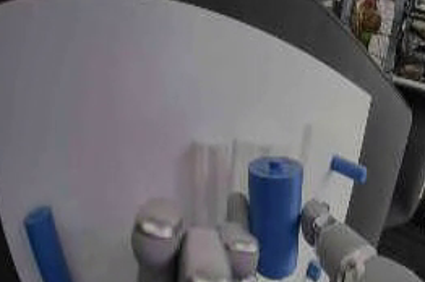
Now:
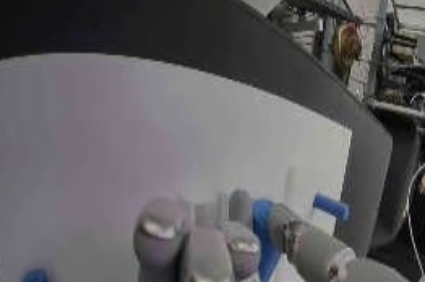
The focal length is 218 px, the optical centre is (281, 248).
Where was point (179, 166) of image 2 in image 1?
[193, 109]
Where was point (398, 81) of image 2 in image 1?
[418, 57]
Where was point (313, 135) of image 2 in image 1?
[332, 94]
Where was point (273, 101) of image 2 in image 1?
[291, 53]
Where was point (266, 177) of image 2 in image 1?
[283, 131]
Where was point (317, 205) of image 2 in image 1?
[334, 167]
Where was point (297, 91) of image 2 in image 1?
[316, 47]
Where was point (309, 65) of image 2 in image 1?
[328, 22]
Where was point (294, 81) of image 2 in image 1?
[313, 36]
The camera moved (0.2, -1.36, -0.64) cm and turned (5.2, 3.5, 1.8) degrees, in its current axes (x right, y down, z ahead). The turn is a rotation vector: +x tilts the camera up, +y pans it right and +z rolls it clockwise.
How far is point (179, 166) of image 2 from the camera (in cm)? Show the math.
Same point in image 1: (193, 109)
Lens distortion: too large to triangulate
Depth by eye ≈ 12.1 cm
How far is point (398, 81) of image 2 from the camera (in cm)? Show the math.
Same point in image 1: (418, 57)
Lens distortion: too large to triangulate
Depth by eye ≈ 105.3 cm
